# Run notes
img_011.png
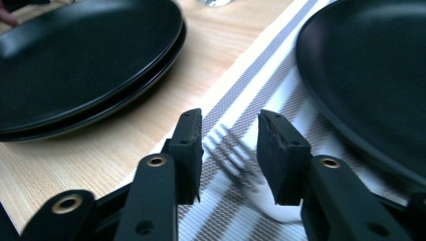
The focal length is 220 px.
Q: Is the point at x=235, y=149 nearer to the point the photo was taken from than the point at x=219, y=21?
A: yes
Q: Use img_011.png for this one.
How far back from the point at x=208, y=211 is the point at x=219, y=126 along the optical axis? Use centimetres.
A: approximately 4 cm
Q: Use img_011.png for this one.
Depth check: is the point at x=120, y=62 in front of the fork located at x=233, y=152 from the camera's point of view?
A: no
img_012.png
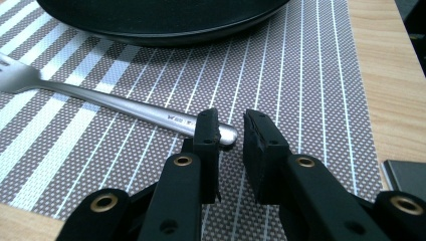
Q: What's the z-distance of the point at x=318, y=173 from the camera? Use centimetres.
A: approximately 6 cm
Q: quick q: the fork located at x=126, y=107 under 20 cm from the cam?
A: yes
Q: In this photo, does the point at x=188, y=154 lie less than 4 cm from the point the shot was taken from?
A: no
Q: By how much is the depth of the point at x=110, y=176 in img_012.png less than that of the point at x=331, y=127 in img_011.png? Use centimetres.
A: 4 cm
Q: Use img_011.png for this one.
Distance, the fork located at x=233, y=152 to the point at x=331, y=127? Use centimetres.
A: approximately 7 cm
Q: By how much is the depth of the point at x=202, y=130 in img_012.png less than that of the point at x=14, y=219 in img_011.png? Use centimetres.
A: 5 cm
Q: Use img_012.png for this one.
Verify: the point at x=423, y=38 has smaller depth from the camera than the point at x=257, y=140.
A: no
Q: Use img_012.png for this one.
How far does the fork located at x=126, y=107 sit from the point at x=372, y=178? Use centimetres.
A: approximately 13 cm
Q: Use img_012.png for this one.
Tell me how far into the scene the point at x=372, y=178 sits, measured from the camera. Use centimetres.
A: approximately 10 cm
